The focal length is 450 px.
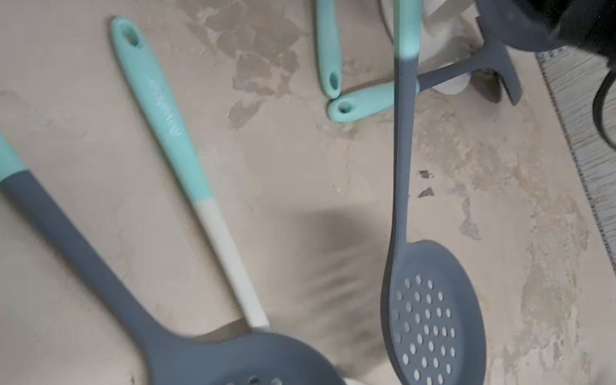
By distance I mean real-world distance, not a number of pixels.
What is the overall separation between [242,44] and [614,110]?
0.567m

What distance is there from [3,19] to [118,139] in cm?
7.1

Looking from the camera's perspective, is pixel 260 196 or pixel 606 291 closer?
pixel 260 196

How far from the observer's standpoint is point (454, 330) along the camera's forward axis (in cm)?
31.1

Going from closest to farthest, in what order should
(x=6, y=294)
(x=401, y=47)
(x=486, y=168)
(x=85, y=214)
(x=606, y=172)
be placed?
(x=401, y=47)
(x=6, y=294)
(x=85, y=214)
(x=486, y=168)
(x=606, y=172)

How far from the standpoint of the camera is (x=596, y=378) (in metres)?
0.474

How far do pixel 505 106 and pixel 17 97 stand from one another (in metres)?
0.493

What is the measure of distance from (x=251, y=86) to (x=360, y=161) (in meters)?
0.098

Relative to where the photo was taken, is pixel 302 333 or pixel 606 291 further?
pixel 606 291

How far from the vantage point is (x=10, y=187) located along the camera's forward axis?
0.216m

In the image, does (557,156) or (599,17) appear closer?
(599,17)

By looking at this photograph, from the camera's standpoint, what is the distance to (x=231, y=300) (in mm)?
263

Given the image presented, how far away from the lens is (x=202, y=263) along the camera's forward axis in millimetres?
262

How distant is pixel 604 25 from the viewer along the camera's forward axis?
0.408ft

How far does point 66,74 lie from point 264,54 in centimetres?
13.3

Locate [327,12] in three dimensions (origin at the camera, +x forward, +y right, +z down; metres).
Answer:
(0.387, 0.018, -0.132)

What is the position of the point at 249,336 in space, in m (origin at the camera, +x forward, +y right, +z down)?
(0.250, -0.032, 0.076)

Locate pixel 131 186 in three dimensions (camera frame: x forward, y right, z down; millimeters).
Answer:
(256, -93, -1)

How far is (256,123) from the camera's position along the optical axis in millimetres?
319

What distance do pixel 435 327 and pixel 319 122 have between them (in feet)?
0.548

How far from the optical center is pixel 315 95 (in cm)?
36.2

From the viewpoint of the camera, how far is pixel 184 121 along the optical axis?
0.946ft

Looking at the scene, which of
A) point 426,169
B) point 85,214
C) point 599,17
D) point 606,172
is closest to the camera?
point 599,17
